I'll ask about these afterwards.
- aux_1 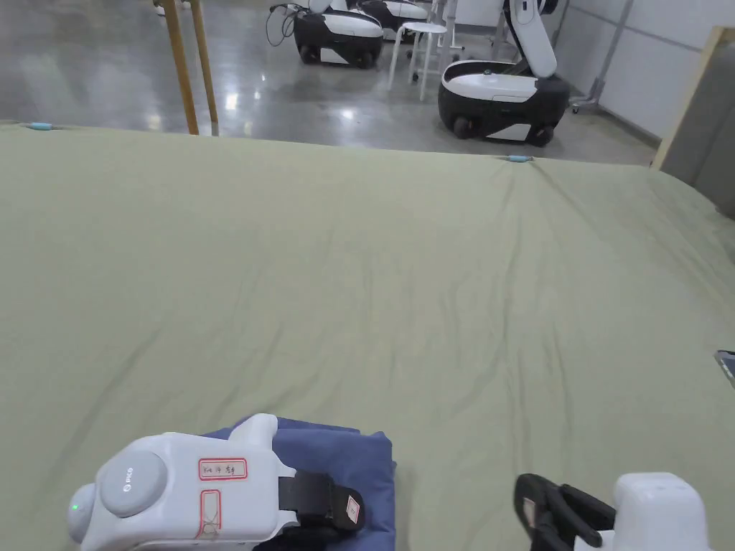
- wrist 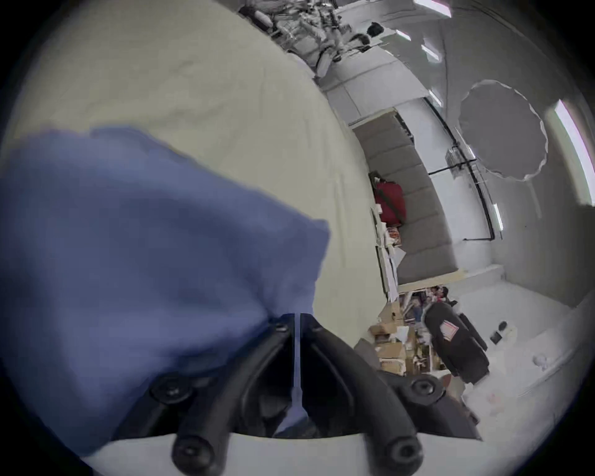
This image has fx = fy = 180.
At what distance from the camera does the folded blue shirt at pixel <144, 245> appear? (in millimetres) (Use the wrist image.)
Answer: 77mm
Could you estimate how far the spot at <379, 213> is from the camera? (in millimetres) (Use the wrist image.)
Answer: 806mm
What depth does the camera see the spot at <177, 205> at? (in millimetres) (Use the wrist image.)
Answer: 95mm
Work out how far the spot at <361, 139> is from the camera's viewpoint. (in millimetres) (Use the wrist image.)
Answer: 1062mm
